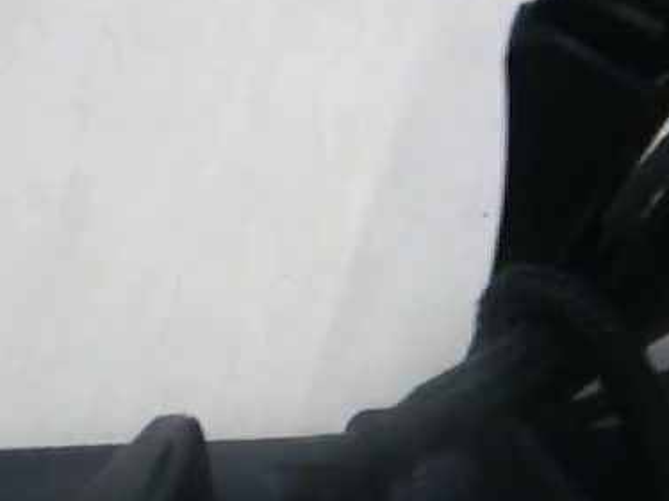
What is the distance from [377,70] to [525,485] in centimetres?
19.6

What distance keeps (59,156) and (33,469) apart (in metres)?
0.14

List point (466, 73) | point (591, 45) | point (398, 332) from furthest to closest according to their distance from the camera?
point (466, 73) → point (398, 332) → point (591, 45)

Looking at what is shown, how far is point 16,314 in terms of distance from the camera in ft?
0.80

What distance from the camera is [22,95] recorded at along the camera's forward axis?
0.29 metres

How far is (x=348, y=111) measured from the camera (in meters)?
0.27

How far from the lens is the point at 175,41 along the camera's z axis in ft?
0.95

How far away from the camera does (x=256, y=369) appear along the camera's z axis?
224 mm

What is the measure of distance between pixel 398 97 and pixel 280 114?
0.04 meters

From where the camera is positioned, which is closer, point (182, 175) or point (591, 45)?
point (591, 45)

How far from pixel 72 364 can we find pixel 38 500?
0.08 m

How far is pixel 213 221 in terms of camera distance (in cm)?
25.0

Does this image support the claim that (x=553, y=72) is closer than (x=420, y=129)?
Yes

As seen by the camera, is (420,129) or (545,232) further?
(420,129)

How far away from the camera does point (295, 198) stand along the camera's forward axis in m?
0.25

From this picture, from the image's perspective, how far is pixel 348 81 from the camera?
271 millimetres

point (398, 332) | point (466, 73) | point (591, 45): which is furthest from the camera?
point (466, 73)

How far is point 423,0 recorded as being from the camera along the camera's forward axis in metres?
0.28

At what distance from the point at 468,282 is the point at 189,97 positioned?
10.9 cm

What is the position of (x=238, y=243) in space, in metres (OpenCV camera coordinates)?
(-0.027, -0.002, 0.245)

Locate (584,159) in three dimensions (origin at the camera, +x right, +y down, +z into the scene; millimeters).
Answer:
(36, -13, 128)

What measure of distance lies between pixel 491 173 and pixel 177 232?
9.0cm

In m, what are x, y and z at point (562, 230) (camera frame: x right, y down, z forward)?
(0.035, -0.003, 0.135)
